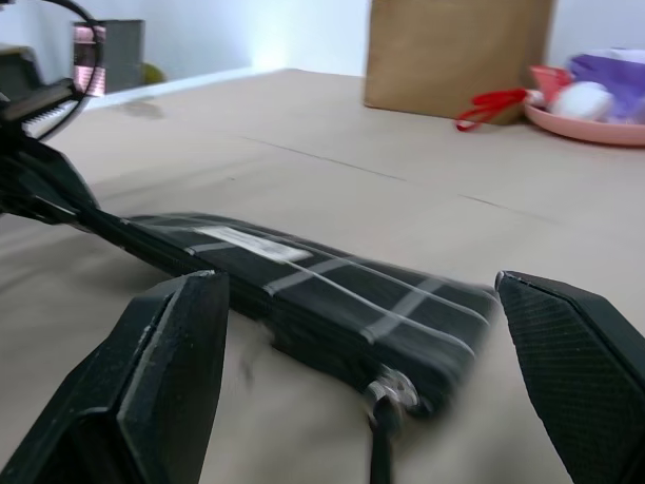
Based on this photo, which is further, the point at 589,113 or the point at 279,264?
the point at 589,113

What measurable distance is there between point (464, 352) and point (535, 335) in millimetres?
61

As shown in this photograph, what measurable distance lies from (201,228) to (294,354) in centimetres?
8.2

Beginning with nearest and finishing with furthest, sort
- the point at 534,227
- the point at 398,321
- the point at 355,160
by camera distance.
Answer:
the point at 398,321, the point at 534,227, the point at 355,160

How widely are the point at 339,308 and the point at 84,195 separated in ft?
0.46

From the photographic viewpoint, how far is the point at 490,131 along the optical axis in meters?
0.50

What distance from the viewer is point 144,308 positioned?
70 millimetres

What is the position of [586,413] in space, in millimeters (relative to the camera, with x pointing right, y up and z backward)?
(44, -28, -68)

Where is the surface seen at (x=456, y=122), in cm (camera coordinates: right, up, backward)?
(16.3, 14.5, -50.6)

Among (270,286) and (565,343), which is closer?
(565,343)

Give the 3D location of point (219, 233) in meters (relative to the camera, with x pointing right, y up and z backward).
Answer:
(-0.051, 0.004, -0.206)

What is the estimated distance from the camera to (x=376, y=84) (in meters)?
0.61

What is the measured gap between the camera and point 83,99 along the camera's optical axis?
0.25 meters

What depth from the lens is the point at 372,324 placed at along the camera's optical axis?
157 millimetres

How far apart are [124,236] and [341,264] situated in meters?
0.11

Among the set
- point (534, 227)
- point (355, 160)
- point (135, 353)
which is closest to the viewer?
point (135, 353)

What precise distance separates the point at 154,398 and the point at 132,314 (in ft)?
0.06

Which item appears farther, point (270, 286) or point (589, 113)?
point (589, 113)

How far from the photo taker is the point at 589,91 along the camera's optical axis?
0.46 m

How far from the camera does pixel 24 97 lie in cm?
21.0

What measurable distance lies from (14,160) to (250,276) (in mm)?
139

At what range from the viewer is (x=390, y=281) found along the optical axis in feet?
0.63

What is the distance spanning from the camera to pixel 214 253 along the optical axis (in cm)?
17.9
